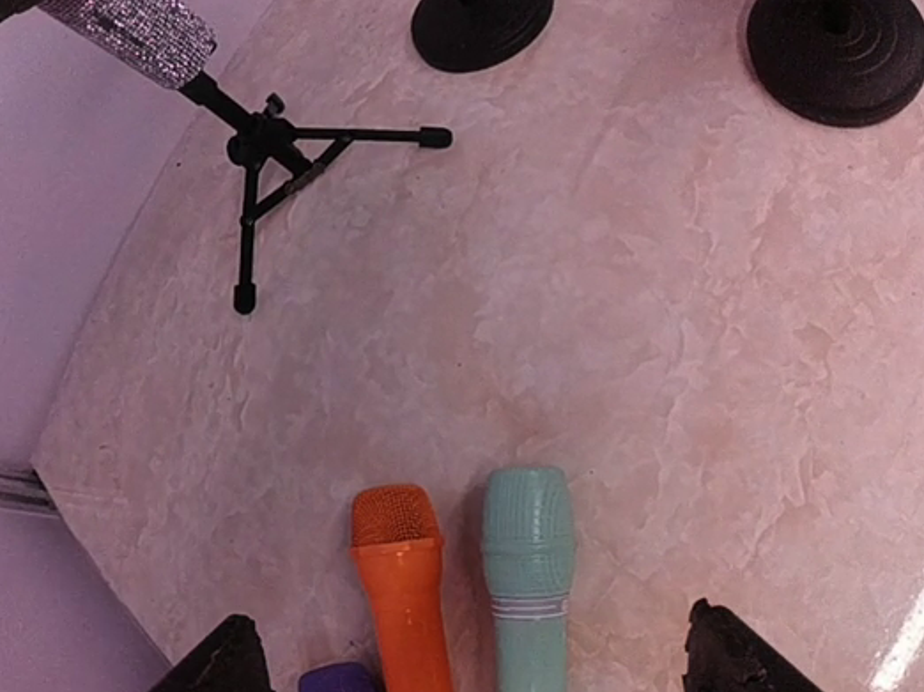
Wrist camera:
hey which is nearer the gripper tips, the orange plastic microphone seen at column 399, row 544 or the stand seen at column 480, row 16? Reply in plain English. The fingertips lie closer to one of the orange plastic microphone seen at column 399, row 544 and the stand seen at column 480, row 16: the orange plastic microphone.
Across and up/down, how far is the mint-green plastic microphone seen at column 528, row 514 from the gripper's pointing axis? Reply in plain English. To line the gripper up with the mint-green plastic microphone seen at column 528, row 514 in its own frame, it should move 1.0 in to the right and 4.1 in down.
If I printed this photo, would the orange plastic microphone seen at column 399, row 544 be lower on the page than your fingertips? No.
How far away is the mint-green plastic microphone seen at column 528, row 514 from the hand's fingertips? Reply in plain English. The distance separating the mint-green plastic microphone seen at column 528, row 514 from the fingertips is 7.1 in.
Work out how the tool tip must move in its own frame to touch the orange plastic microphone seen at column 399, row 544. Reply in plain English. The TCP reaches the orange plastic microphone seen at column 399, row 544 after a tool-frame translation of 1.3 in to the left, 5.1 in down and 6.0 in forward.
